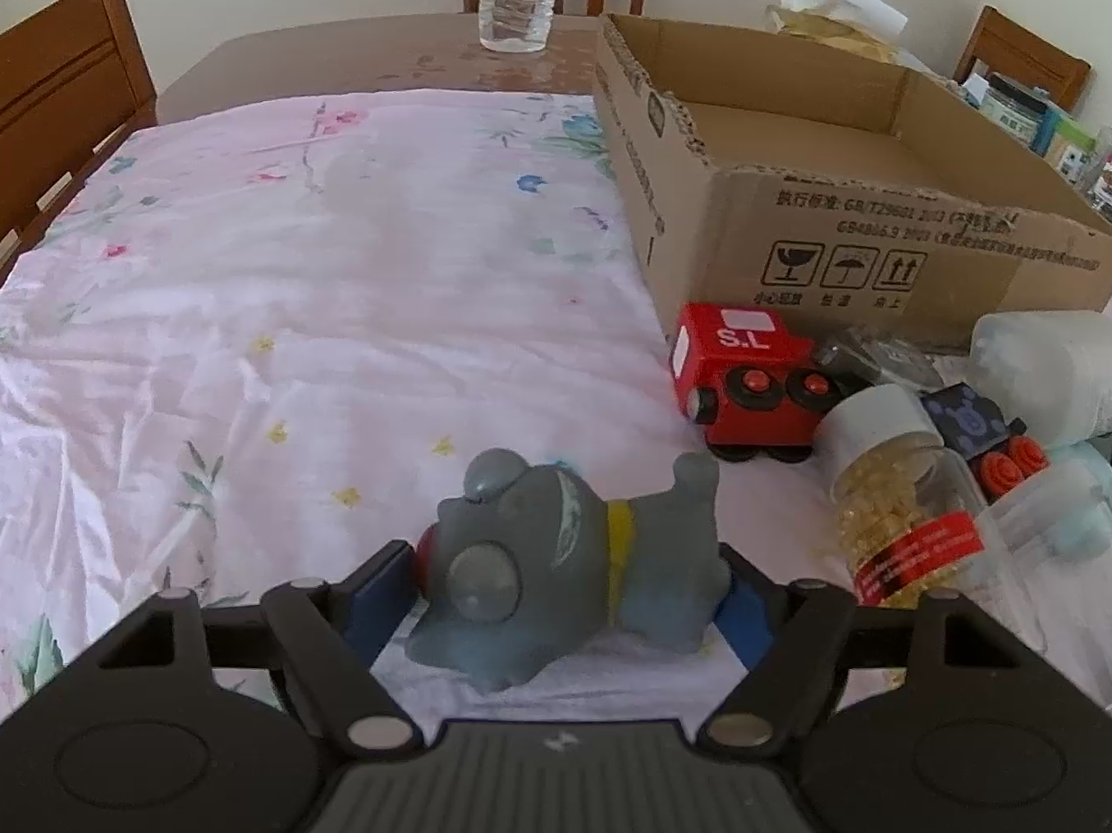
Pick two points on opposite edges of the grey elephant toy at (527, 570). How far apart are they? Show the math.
Actual span ≈ 6.6 cm
Opposite edges: (419, 568), (728, 575)
Apparent span = √((728 − 419)² + (575 − 568)²) = 309 px
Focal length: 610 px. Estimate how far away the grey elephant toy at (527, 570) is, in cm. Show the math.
Distance = focal length × actual span ÷ apparent span = 610 × 6.6 ÷ 309 = 13.0 cm
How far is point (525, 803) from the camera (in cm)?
4.9
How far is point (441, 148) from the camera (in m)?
0.32
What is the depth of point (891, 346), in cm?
20.4
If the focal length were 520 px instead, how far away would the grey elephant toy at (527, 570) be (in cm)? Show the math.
Distance = focal length × actual span ÷ apparent span = 520 × 6.6 ÷ 309 = 11.1 cm
